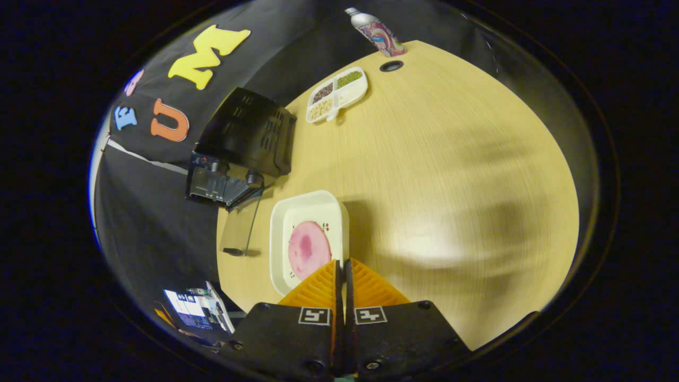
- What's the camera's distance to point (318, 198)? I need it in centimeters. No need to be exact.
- around 17 cm
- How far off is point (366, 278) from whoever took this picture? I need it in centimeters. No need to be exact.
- around 11 cm
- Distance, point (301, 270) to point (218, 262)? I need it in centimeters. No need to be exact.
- around 83 cm
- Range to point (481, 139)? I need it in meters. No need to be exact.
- around 0.13 m
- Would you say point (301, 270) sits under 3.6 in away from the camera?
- no
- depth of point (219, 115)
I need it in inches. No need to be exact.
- around 9 in
